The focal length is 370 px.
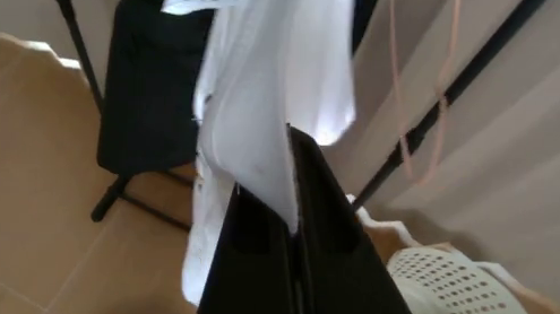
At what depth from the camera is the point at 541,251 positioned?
1.184 m

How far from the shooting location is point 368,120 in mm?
1007

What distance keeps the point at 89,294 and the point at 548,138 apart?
133.9 cm

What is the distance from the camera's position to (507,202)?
106.4cm

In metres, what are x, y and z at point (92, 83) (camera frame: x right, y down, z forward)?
(-0.575, -0.228, 1.080)

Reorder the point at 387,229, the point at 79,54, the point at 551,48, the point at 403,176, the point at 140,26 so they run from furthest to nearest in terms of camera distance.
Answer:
the point at 387,229 > the point at 403,176 > the point at 79,54 > the point at 551,48 > the point at 140,26

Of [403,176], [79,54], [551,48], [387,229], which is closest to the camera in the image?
[551,48]

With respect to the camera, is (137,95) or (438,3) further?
(438,3)

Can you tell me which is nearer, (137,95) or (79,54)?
(137,95)

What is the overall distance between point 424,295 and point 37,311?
1.276 meters

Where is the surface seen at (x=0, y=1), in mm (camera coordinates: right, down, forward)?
(-1103, -616, 1350)

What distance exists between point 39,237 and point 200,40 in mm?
1134

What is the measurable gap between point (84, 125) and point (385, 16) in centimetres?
126.7

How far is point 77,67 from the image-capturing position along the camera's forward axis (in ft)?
4.942

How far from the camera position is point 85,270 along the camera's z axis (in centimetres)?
118.2

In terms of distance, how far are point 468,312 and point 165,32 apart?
121.8 centimetres

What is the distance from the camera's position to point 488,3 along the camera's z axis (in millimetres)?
685

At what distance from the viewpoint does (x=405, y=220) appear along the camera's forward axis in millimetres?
1360

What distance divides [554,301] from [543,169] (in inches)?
29.49

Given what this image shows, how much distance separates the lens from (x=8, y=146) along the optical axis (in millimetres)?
1366

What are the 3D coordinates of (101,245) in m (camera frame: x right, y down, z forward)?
(-0.624, 0.311, 1.237)

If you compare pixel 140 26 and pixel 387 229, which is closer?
pixel 140 26

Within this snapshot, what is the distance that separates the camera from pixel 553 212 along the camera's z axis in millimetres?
1027
